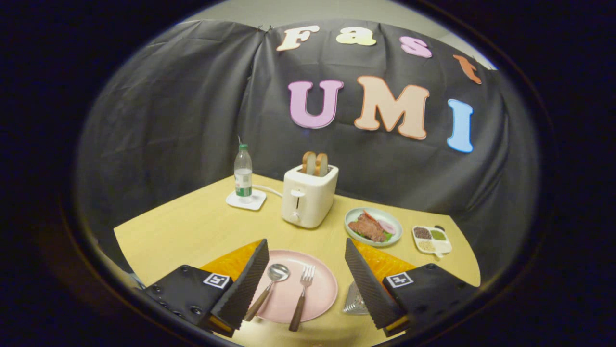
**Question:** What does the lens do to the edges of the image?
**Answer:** Dark, rounded fisheye border

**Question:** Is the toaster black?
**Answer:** No, the toaster is white.

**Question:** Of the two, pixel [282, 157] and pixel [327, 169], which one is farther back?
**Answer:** pixel [282, 157]

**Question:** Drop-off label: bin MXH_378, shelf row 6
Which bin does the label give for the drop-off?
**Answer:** Bin MXH_378

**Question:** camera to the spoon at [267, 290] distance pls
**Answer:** roughly 22.1 centimetres

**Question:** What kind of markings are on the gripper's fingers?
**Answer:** Each finger has a small square black-and-white marker on it.

